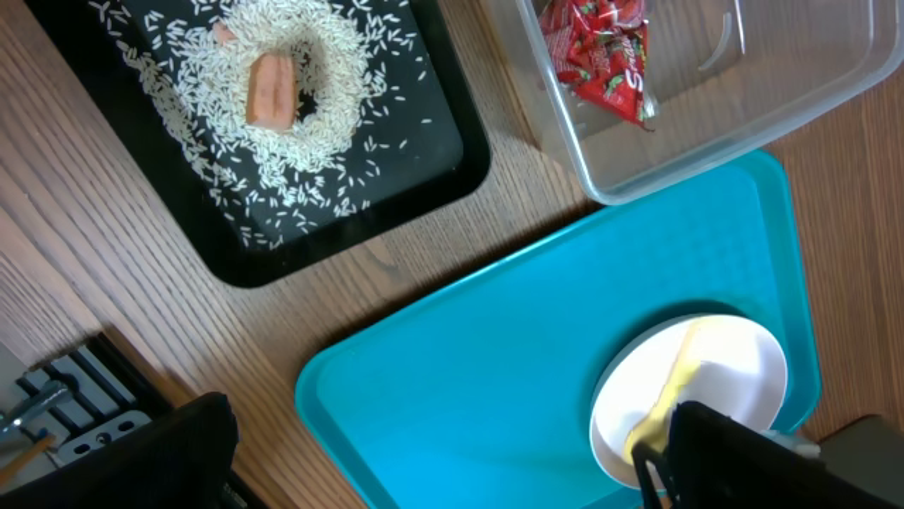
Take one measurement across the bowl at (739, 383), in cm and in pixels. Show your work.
Real size ~ 18.6 cm
Edges: (589, 432), (780, 347)
Size in pixels = sqrt((780 - 589)**2 + (432 - 347)**2) = 209 px
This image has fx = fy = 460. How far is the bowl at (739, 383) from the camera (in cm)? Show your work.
Distance = focal length * real size / size in pixels = 460 * 18.6 / 209 = 40.9 cm
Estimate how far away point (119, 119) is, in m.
0.253
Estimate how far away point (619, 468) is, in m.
0.425
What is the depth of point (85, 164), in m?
0.281
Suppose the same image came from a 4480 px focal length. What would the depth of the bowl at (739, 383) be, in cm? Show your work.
Distance = focal length * real size / size in pixels = 4480 * 18.6 / 209 = 398.7 cm
